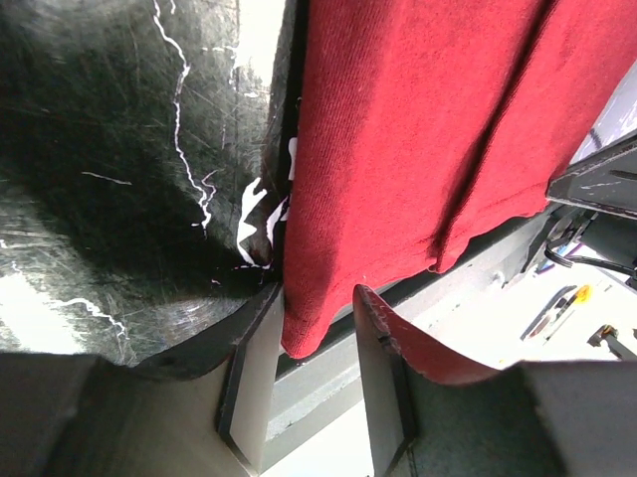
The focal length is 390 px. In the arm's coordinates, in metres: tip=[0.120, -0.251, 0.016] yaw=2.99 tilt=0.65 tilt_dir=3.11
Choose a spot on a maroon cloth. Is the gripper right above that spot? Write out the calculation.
Maroon cloth: at (432, 98)
Where the gripper would land: (315, 292)
Offset right in the image ≈ 0.052 m
Offset up in the image ≈ 0.062 m
Image right, in the arm's axes = (cos(yaw), sin(yaw)) = (cos(2.99), sin(2.99)) = (-0.989, 0.151)
Image up, in the arm's axes = (-sin(yaw), cos(yaw)) = (-0.151, -0.989)
Move = offset right × image right + offset up × image up = 0.052 × (-0.989, 0.151) + 0.062 × (-0.151, -0.989) = (-0.061, -0.053) m
Goal = tip + move = (0.120, -0.251) + (-0.061, -0.053) = (0.059, -0.304) m
Length of the move = √((-0.061)² + (-0.053)²) = 0.081 m
Lined up (within 0.02 m)? 0.081 ≥ 0.02, so no
